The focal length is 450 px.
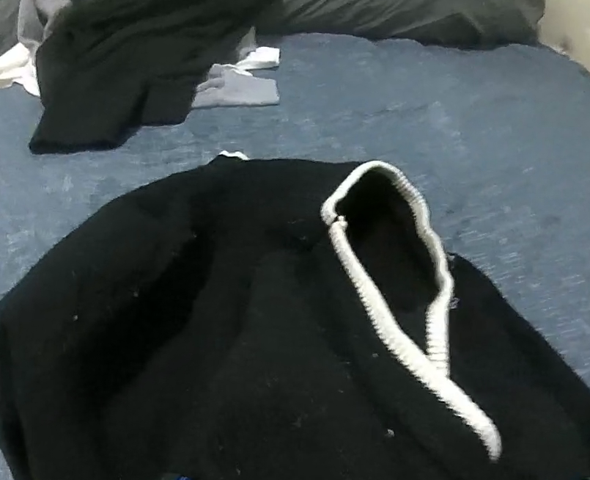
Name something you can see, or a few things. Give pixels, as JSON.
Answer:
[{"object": "white-ribbed neckline", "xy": [382, 283]}, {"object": "black garment", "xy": [264, 401]}]

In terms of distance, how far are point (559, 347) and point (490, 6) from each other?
826 millimetres

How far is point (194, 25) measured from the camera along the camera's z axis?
62.0 cm

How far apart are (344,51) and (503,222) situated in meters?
0.484

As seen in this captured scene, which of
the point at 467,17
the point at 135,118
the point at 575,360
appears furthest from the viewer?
the point at 467,17

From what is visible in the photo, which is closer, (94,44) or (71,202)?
(71,202)

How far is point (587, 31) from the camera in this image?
835mm

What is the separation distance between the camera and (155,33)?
22.97 inches

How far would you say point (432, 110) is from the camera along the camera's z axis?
0.602m

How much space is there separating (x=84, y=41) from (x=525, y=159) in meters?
0.626

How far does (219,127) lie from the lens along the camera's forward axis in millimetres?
508

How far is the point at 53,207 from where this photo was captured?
379 mm

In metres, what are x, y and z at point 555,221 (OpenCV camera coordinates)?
(0.276, -0.032, 0.433)

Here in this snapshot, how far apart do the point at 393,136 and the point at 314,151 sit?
4.31 inches

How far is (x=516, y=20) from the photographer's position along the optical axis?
2.845 ft

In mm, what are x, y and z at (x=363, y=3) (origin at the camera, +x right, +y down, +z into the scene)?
(106, -467, 791)

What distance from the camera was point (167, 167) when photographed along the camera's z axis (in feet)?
1.430

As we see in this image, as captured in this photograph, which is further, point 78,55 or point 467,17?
point 467,17
